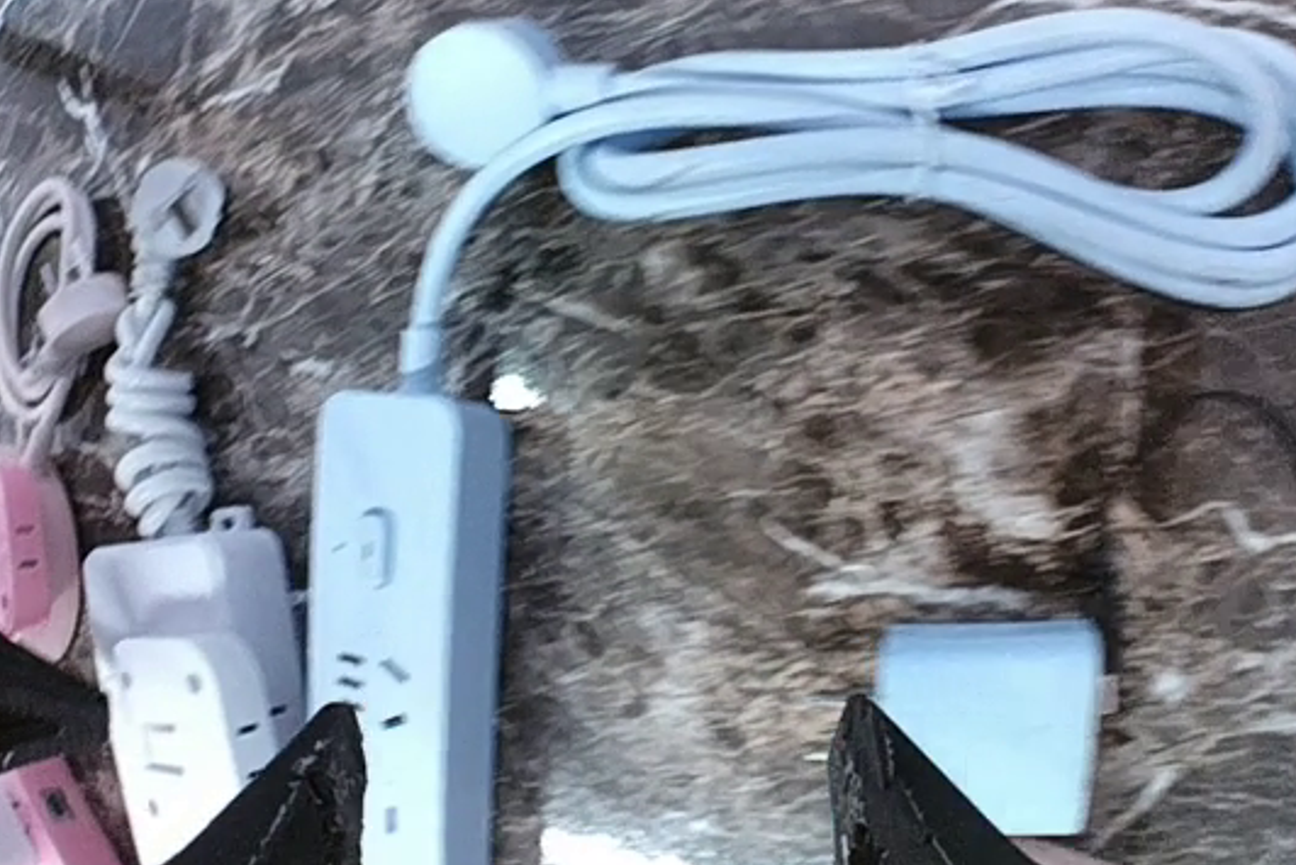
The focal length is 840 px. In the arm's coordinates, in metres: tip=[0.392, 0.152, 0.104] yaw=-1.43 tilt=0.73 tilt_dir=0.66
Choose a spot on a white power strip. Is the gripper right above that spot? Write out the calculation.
White power strip: at (412, 466)
Where the gripper would land: (768, 619)
Error right in the picture: about -0.077 m
Error up in the picture: about 0.035 m
Picture right, in the arm's axes = (cos(yaw), sin(yaw)) = (cos(-1.43), sin(-1.43)) = (0.140, -0.990)
Picture up, in the arm's axes = (-sin(yaw), cos(yaw)) = (0.990, 0.140)
Move = error right * picture right + error up * picture up = -0.077 * (0.140, -0.990) + 0.035 * (0.990, 0.140) = (0.024, 0.081) m
Goal = tip + move = (0.392, 0.152) + (0.024, 0.081) = (0.416, 0.233) m
Distance to move = sqrt(0.024^2 + 0.081^2) = 0.084 m
Lined up (within 0.02 m)? 0.084 >= 0.02, so no
